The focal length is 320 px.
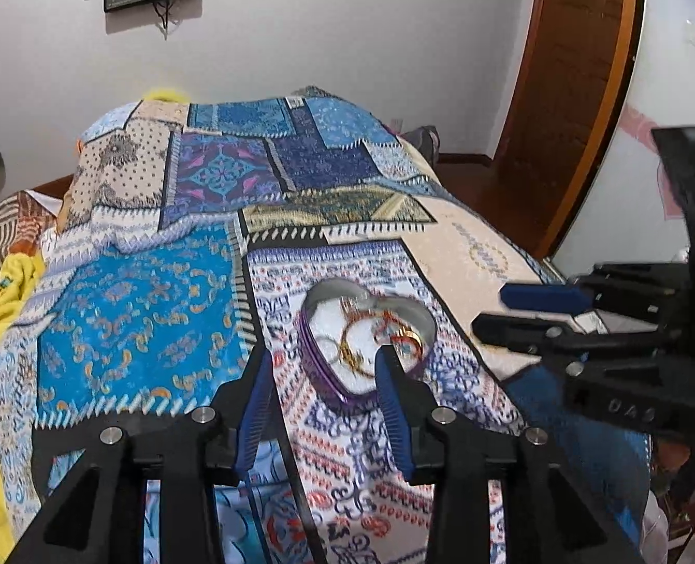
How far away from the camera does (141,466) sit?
58mm

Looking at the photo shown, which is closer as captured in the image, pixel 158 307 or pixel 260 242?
pixel 158 307

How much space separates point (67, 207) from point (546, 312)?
70.8 cm

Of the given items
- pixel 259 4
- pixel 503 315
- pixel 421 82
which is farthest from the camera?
pixel 421 82

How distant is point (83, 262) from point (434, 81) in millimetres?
1838

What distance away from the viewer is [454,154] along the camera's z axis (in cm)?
197.4

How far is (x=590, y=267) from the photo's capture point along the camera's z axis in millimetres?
963

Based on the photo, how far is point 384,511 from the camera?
0.499 ft

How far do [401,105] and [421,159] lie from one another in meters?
1.088

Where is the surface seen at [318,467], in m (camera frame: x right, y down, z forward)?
(-0.017, 0.118, 0.178)

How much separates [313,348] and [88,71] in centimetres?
148.3

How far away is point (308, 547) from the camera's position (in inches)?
5.45

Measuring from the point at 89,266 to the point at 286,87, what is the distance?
1308mm

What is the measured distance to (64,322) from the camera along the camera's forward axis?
7.90 inches

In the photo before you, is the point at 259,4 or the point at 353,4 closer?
the point at 259,4

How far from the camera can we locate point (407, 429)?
0.077m

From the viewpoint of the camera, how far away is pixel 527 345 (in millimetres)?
126

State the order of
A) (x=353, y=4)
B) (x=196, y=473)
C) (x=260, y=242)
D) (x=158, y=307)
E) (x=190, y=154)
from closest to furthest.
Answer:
(x=196, y=473)
(x=158, y=307)
(x=260, y=242)
(x=190, y=154)
(x=353, y=4)

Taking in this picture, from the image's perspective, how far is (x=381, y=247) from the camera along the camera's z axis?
337mm

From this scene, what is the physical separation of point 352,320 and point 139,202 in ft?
1.362

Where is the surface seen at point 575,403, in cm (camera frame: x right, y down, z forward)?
(8.4, 4.5, 8.9)

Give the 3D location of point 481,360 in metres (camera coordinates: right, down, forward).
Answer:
(0.114, 0.066, 0.248)
